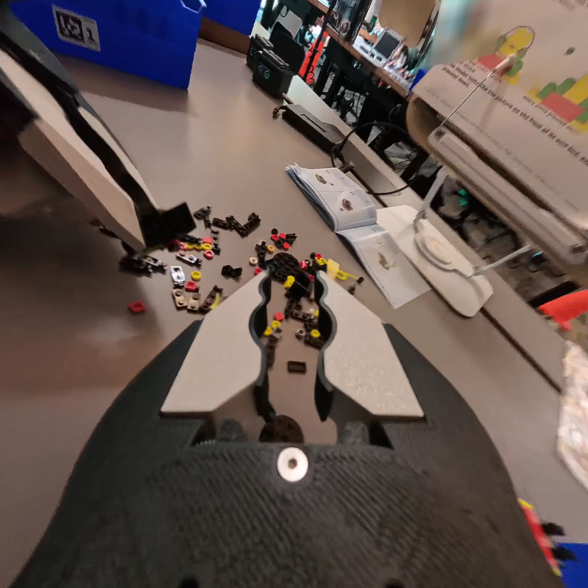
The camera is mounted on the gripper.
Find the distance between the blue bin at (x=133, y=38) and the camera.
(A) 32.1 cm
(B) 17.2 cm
A
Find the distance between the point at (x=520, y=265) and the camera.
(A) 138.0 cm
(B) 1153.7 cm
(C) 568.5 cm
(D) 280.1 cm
D
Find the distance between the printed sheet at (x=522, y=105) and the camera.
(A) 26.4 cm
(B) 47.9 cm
A
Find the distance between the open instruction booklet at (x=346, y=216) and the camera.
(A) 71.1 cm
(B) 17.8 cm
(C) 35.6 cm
C
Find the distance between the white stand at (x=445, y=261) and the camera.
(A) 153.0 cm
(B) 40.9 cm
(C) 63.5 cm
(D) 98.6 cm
B
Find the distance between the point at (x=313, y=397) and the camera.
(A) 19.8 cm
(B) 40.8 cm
A
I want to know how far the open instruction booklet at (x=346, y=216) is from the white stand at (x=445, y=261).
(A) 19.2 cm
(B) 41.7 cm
A
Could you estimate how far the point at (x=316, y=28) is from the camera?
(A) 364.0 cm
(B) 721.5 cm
A
